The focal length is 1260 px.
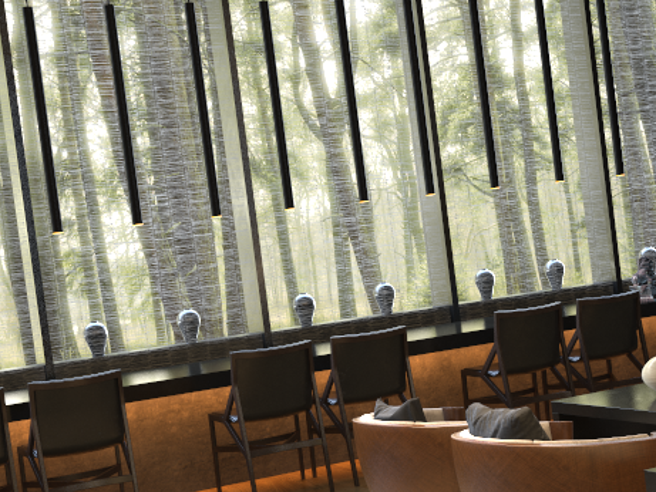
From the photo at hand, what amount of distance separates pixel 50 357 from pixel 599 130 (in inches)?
182

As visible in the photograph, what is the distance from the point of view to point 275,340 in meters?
8.92

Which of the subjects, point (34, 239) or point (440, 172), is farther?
point (440, 172)

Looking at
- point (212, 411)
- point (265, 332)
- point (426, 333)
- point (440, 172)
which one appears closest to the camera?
point (212, 411)

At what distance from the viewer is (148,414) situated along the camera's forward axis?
286 inches

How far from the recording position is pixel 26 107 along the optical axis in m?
21.2

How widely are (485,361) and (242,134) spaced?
2.55m

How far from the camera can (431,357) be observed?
797 centimetres

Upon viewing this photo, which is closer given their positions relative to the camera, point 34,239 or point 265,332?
point 34,239

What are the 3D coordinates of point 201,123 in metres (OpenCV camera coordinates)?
(-0.74, -0.72, 7.53)

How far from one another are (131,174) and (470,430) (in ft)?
12.0

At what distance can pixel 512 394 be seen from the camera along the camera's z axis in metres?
7.72

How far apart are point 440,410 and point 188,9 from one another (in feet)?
10.8

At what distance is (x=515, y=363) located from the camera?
7365mm

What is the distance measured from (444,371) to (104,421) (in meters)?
2.44

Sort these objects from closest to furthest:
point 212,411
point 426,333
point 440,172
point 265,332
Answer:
point 212,411 < point 426,333 < point 265,332 < point 440,172

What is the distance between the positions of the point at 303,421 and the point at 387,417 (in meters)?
2.85

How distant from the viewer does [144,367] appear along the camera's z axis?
8.56m

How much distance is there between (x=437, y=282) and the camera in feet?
30.9

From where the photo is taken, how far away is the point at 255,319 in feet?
29.1

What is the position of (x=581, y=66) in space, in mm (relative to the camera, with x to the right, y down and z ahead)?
(2045, -1451, 10116)

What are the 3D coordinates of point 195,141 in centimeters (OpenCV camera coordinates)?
(-90, -71, 879)
